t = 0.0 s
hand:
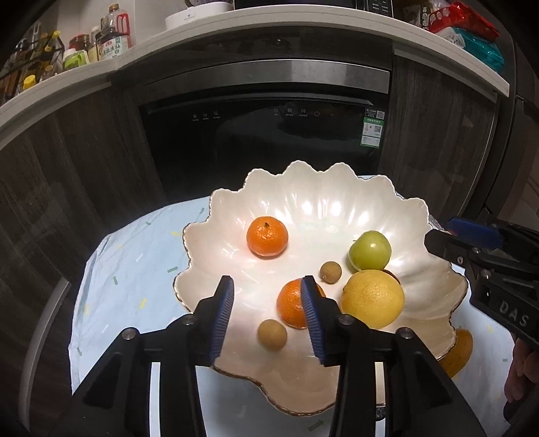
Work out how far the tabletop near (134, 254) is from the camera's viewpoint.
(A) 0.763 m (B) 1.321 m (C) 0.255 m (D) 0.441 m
C
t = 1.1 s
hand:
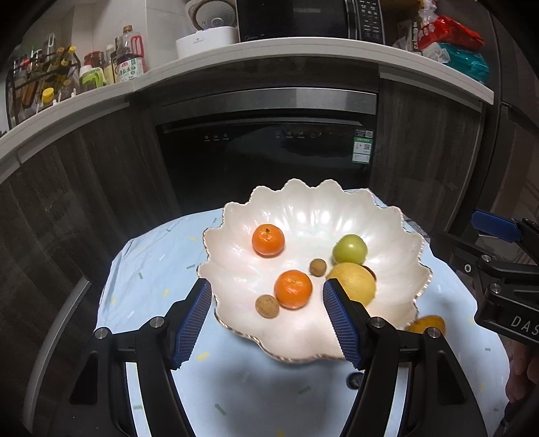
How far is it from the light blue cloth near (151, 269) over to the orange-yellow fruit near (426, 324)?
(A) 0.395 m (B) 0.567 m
A
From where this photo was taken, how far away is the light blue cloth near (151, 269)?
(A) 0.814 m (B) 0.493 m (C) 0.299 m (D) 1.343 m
C
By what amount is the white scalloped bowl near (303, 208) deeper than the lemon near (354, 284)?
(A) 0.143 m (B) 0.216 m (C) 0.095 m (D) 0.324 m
A
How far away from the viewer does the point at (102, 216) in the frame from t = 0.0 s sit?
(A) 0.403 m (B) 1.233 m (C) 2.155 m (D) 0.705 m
A
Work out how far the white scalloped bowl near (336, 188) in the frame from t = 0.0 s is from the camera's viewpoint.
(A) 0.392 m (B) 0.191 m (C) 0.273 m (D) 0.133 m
C
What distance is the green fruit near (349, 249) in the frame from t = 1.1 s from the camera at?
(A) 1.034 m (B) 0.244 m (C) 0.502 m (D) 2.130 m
B
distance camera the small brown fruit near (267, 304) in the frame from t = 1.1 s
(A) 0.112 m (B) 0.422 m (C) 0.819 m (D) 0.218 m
D
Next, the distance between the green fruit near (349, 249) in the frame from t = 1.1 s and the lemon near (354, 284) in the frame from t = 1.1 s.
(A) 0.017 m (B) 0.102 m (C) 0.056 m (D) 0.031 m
C
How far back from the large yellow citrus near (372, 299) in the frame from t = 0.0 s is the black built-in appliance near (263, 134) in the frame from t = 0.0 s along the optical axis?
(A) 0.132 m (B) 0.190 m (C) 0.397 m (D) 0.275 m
D
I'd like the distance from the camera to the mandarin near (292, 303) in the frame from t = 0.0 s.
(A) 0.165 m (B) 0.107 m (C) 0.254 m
A
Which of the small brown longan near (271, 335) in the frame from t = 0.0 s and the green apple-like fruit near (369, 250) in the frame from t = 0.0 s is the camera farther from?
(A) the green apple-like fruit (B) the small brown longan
A
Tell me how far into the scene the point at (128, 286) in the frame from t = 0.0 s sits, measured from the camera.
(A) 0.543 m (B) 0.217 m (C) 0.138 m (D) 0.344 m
B
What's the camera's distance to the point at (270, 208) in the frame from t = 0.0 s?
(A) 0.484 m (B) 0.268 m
B
